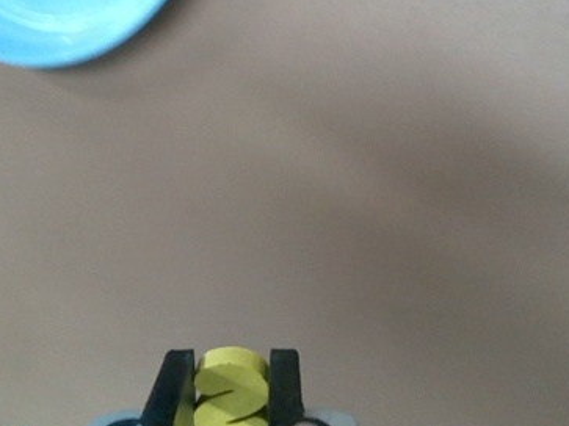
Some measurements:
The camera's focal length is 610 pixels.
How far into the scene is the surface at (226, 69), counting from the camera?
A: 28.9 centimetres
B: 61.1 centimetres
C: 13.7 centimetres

A

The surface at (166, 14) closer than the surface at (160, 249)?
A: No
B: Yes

B

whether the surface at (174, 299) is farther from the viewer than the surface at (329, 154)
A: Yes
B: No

A

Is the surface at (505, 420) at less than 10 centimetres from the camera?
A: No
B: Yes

A

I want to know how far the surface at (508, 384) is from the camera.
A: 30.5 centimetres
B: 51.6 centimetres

A

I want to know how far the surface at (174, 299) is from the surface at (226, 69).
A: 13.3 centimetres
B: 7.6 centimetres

A

